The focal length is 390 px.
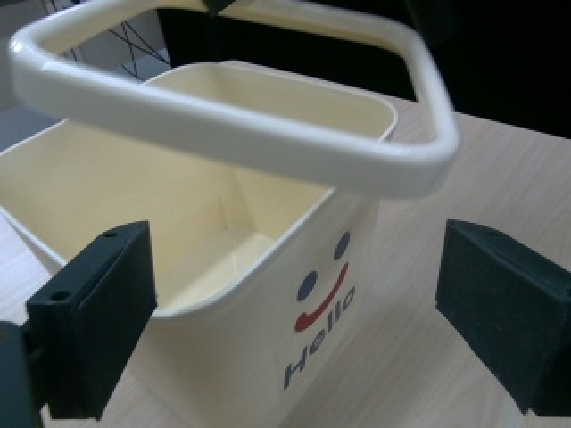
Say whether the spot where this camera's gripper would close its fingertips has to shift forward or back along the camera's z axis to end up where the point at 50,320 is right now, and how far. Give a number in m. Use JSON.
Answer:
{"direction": "back", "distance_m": 0.053}

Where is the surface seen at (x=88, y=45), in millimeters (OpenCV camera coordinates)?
(-814, -696, 1549)

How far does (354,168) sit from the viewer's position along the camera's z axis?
0.129 metres

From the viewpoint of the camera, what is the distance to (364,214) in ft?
0.621

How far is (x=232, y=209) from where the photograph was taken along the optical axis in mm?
324

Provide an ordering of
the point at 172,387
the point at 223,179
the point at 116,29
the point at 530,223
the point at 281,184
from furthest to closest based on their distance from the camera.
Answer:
the point at 116,29 → the point at 530,223 → the point at 223,179 → the point at 281,184 → the point at 172,387

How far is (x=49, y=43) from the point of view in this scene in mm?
171

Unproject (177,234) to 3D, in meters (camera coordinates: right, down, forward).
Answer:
(-0.084, 0.016, 0.297)

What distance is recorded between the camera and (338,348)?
9.99 inches

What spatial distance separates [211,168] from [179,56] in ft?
4.642

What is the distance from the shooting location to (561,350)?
0.217ft

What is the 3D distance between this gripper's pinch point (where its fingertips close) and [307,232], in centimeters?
2.7

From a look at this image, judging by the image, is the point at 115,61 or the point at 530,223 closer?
the point at 530,223

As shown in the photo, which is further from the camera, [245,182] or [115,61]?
[115,61]

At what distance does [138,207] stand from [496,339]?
0.228 m

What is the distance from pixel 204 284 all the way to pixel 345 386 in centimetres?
12.7

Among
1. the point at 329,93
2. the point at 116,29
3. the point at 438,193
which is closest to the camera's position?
the point at 329,93

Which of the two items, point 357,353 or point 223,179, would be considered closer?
point 357,353

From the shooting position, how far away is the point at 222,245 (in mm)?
325

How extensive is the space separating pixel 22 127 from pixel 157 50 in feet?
3.373

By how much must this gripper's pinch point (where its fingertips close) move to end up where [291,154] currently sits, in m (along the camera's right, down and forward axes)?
(-0.002, -0.027, 0.013)

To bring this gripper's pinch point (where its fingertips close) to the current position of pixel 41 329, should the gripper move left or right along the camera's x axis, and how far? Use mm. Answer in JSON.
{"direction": "left", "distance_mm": 44}

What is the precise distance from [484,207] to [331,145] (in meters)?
0.272

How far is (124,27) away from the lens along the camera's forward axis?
5.120 feet

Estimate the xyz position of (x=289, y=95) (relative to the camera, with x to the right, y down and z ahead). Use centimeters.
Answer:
(0.2, -7.0, 22.8)

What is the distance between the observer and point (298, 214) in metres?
0.286

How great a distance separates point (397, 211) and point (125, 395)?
257 mm
